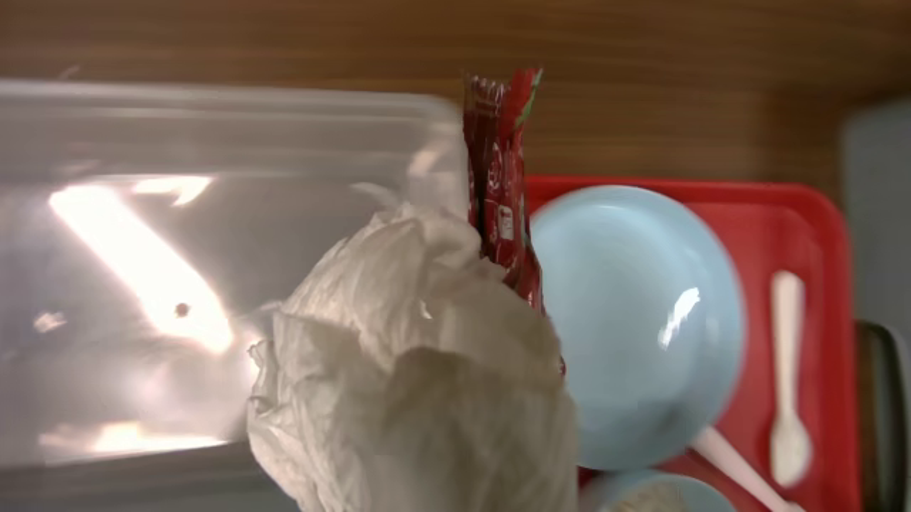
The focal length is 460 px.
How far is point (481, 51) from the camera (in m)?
0.311
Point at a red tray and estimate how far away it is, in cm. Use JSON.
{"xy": [776, 225], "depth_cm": 34.8}
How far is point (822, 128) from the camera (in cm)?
36.5
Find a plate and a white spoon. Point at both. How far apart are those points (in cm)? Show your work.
Plate: at (644, 296), depth ≈ 32.1 cm
White spoon: at (792, 445), depth ≈ 33.5 cm
Gap in the image plane ≈ 16.0 cm
Depth gap = 33.5 − 32.1 = 1.4 cm
Distance = √(gap in the image plane² + depth gap²) = √(16.0² + 1.4²) = 16.1 cm
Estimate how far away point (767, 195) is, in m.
0.341
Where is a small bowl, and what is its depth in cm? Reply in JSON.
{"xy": [608, 489], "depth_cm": 27.9}
